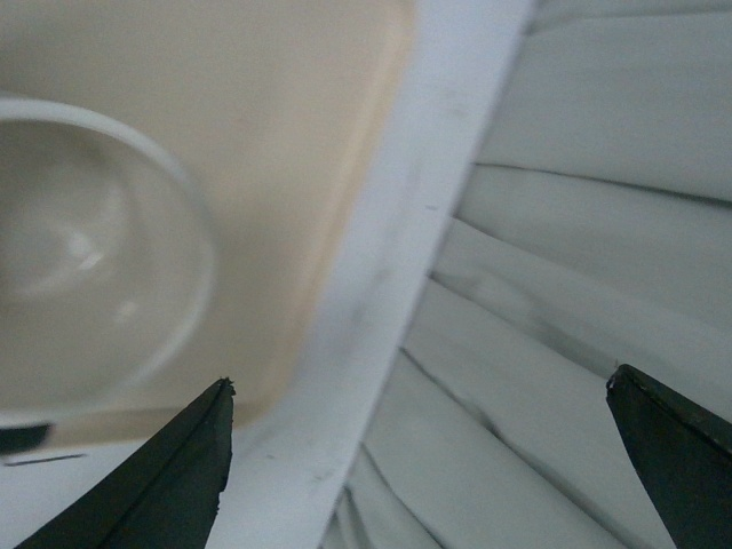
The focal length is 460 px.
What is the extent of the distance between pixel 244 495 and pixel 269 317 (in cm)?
15.2

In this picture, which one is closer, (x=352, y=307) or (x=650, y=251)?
(x=650, y=251)

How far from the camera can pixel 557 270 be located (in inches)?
11.98

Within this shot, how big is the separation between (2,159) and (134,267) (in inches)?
2.74

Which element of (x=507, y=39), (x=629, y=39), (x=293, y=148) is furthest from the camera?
(x=507, y=39)

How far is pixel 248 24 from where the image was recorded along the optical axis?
0.225 meters

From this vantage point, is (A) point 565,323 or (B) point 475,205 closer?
(A) point 565,323

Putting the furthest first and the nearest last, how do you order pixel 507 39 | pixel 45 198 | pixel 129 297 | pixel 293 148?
pixel 507 39, pixel 293 148, pixel 129 297, pixel 45 198

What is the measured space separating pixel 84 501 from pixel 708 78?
34.1 centimetres

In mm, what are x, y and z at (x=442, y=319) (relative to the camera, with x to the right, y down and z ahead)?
(63, 33, 383)

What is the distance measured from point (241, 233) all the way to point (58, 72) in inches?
4.44

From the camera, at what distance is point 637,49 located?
0.294 metres

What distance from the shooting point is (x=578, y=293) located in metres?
0.292

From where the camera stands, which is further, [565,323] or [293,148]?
[565,323]

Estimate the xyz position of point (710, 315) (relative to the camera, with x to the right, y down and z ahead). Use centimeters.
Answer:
(18.4, 1.9, 24.2)

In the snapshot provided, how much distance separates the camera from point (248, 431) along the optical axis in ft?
1.074

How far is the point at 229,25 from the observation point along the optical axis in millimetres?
219

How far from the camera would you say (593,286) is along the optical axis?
28.4 cm

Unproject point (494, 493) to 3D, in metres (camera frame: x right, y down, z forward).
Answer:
(0.089, 0.148, 0.314)

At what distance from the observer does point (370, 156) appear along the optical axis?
29.8cm

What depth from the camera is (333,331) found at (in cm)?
35.1

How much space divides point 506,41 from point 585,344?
0.826 ft

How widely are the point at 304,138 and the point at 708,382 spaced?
0.850 ft
